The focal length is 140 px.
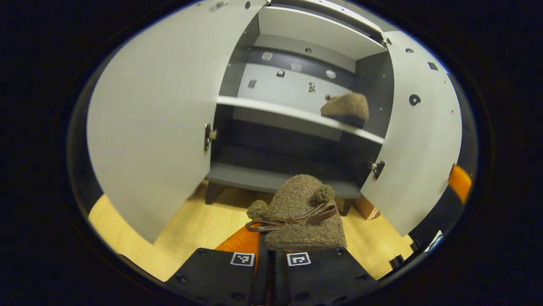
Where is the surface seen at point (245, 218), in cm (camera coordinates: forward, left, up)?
(41.2, 8.5, -24.4)

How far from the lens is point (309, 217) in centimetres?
10.6

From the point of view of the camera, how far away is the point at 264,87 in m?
0.57

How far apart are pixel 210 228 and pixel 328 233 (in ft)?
1.31

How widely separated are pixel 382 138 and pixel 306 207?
0.43 m

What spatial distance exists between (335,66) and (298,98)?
0.29 metres

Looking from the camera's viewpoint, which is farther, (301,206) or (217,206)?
(217,206)

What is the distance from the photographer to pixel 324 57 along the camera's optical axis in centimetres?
46.3

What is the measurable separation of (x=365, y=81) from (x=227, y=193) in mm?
856

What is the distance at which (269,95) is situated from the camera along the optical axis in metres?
0.59

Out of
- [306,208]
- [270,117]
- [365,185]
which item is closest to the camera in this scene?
[306,208]

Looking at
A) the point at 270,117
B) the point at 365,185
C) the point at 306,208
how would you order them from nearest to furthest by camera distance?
1. the point at 306,208
2. the point at 365,185
3. the point at 270,117

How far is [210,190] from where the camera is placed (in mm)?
444

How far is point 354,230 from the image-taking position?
1.260ft

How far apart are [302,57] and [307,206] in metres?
0.69

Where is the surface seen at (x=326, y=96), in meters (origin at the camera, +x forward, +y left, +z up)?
(0.573, -0.276, 0.329)

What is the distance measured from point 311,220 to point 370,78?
695 millimetres

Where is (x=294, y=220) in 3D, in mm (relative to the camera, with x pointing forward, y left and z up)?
(107, -22, -66)

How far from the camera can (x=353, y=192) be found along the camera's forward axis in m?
0.43

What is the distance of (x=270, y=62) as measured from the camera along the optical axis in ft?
1.64

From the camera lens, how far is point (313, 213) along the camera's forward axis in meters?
0.12

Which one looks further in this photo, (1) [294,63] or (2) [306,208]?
(1) [294,63]

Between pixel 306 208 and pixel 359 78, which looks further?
pixel 359 78
